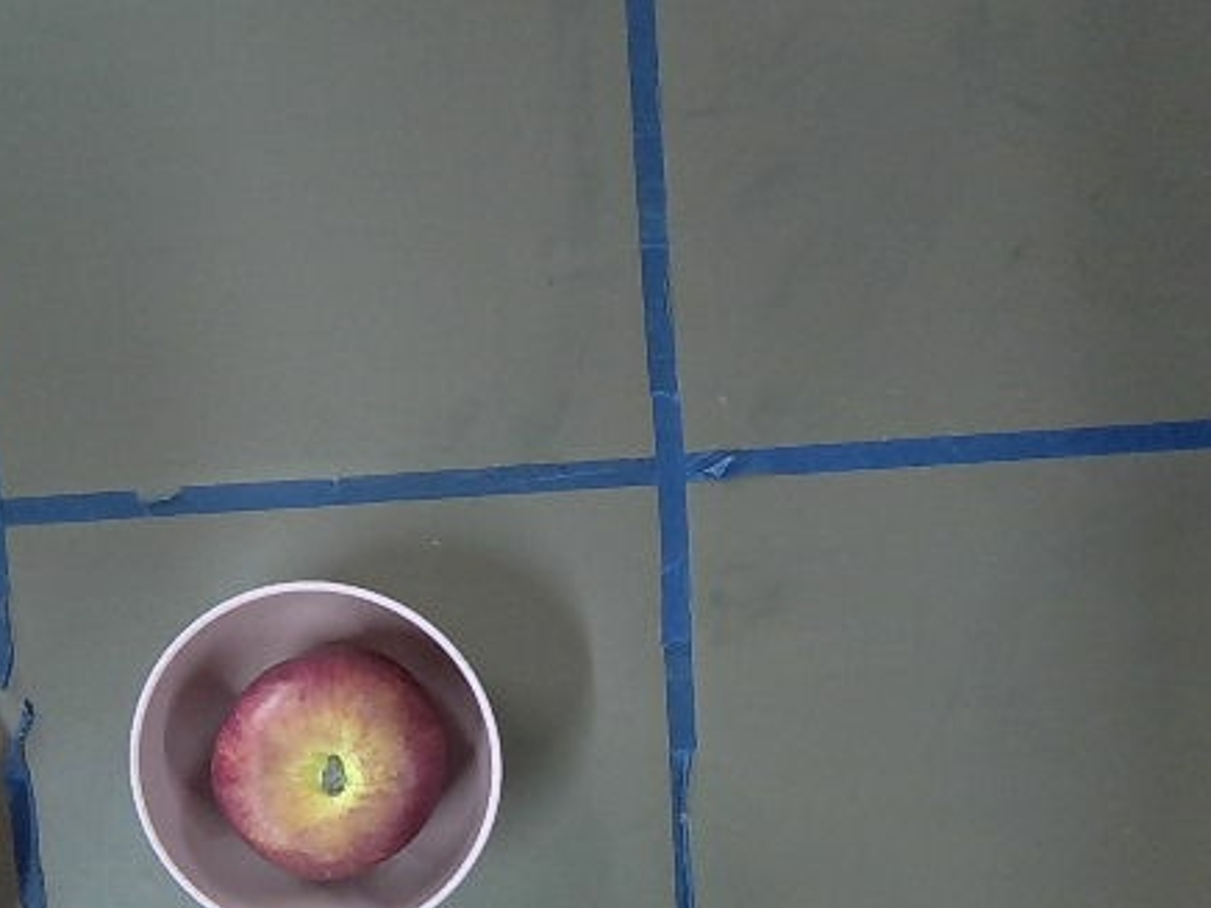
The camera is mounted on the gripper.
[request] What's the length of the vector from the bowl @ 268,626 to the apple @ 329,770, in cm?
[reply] Roughly 6.4 cm.
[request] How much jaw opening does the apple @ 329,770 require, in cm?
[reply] It's about 7.3 cm across.
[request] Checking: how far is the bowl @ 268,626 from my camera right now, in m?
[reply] 0.435 m, roughly.
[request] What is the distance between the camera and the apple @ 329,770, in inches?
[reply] 15.7 in.
